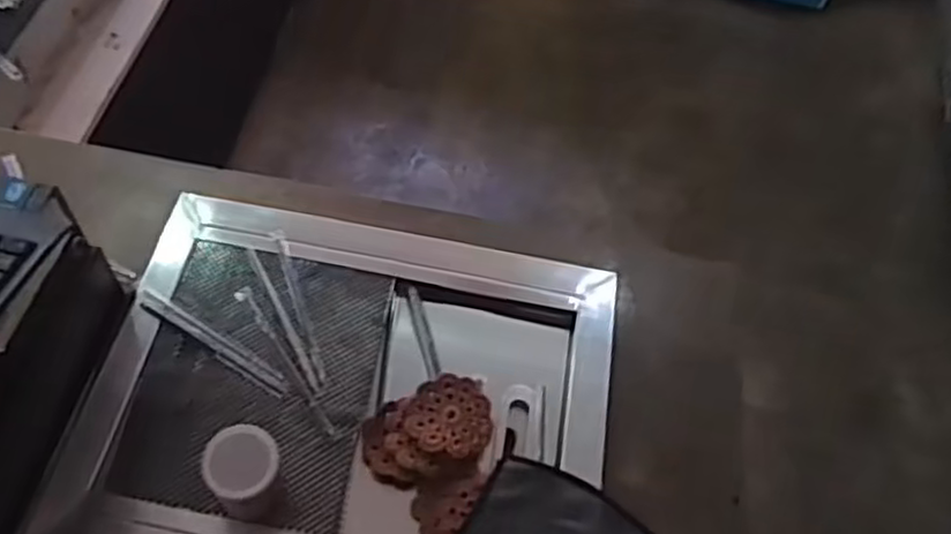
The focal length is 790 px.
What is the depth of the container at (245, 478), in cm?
74.5
